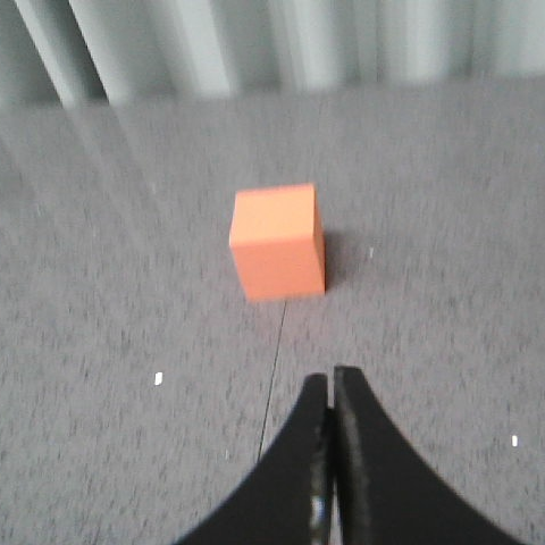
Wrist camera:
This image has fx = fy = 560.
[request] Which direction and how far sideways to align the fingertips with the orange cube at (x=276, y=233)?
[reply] My estimate is 4 cm to the left.
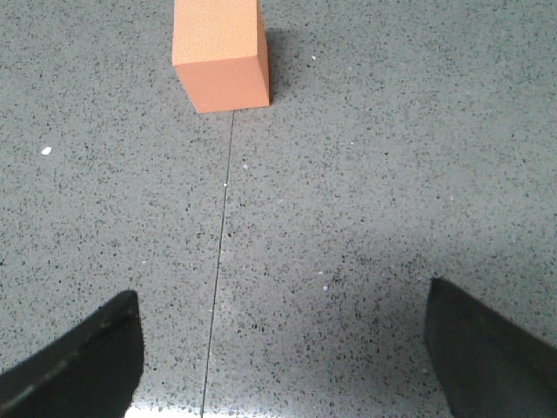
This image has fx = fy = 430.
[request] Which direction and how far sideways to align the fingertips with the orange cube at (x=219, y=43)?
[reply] My estimate is 4 cm to the left.
